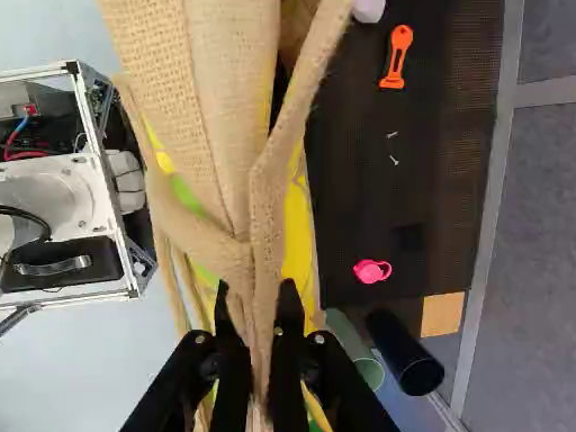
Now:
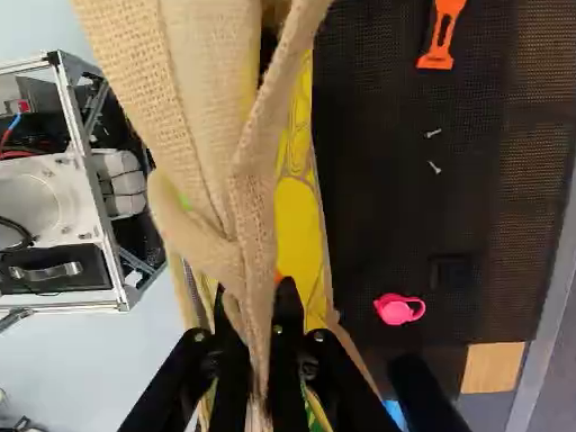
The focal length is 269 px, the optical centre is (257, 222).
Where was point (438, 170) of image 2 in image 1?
[396, 162]
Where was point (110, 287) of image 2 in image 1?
[119, 277]
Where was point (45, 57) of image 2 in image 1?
[64, 66]
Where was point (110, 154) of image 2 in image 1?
[114, 155]
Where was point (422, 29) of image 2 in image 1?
[382, 59]
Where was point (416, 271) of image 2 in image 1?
[384, 240]
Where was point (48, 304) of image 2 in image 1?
[56, 298]
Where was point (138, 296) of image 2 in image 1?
[145, 284]
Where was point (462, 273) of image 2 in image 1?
[417, 240]
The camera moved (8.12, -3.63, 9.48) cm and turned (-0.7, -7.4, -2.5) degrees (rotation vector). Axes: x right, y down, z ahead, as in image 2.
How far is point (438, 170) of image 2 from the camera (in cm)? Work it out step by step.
Match in image 1: (396, 162)
Lens distortion: small
Corrected for the turn = (396, 162) rotated by (0.7, 7.4, 2.5) degrees = (447, 161)
Shift in x = 447 − 438 = 9 px, too small to triangulate
Depth by eye ≈ 39.3 cm
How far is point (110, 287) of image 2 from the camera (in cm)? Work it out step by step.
Match in image 1: (119, 277)
Lens distortion: small
Corrected for the turn = (119, 277) rotated by (0.7, 7.4, 2.5) degrees = (159, 266)
Shift in x = 159 − 110 = 49 px
Pixels from centre = 159 − 257 = -98 px
Depth = (focal length × move right − pixels from centre × move ahead) ÷ shift = (269 × 8.12 − (-98) × 9.48) ÷ 49 = (2184.28 − (-929.04)) ÷ 49 = 3113.32 ÷ 49 = 63.5 cm
